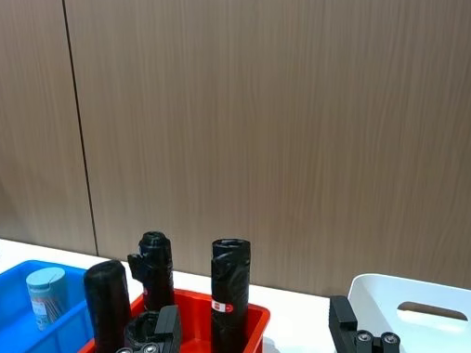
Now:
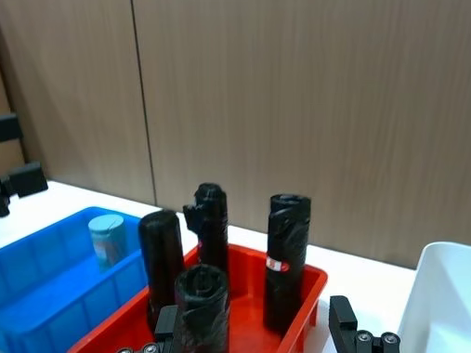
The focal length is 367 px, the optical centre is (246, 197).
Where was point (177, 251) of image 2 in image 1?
[124, 300]
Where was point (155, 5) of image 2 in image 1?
[96, 64]
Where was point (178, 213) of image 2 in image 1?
[123, 262]
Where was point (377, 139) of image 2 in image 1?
[306, 184]
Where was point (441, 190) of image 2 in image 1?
[364, 227]
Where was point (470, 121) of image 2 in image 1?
[381, 166]
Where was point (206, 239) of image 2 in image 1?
[152, 286]
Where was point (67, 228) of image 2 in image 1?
[2, 285]
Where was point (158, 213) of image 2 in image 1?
[104, 263]
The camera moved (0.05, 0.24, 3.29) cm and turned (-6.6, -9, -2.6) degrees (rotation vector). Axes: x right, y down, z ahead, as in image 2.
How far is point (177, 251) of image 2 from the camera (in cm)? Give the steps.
Match in image 1: (124, 300)
Lens distortion: small
With the camera's turn undone = (124, 300) rotated by (6.6, 9, 2.6) degrees = (184, 249)
Shift in x = 184 - 177 = 7 px, too small to triangulate
Depth by eye ≈ 36.7 cm
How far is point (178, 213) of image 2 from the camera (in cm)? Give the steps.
Match in image 1: (123, 262)
Lens distortion: small
With the camera's turn undone = (123, 262) rotated by (6.6, 9, 2.6) degrees = (184, 213)
Shift in x = 184 - 178 = 6 px, too small to triangulate
Depth by eye ≈ 73.8 cm
